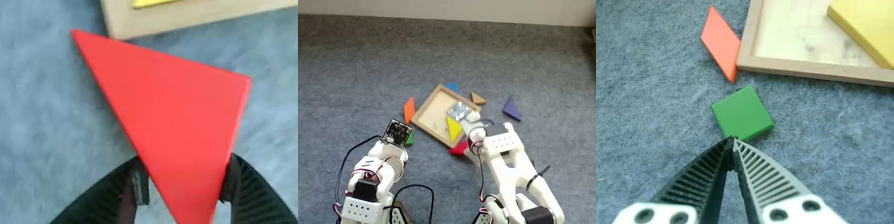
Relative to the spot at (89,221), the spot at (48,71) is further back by 1.7 inches.
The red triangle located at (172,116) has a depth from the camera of 4.4 inches.
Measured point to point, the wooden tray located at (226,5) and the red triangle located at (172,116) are 1.8 inches apart.
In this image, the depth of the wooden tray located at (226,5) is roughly 4.5 inches.
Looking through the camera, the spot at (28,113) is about 5.5 inches away.
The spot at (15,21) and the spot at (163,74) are 2.5 inches apart.
